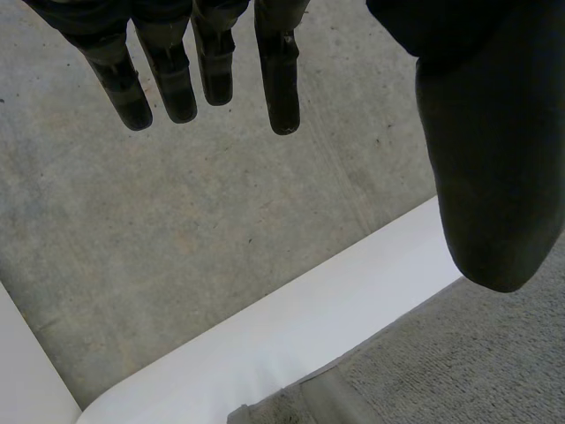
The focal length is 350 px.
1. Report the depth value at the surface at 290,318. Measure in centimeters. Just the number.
46.4
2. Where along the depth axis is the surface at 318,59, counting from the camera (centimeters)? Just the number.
64.2
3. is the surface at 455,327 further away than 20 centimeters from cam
Yes
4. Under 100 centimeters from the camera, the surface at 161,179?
Yes
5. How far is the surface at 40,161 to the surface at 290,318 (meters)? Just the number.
0.451
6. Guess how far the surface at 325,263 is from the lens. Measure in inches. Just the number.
24.8
